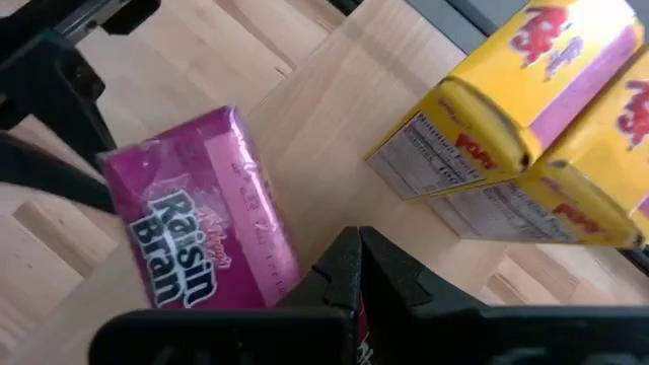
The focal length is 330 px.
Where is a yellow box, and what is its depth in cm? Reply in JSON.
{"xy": [481, 127], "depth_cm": 10.2}
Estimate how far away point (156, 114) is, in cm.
35.7
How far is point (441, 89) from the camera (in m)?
0.105
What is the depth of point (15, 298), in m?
0.317
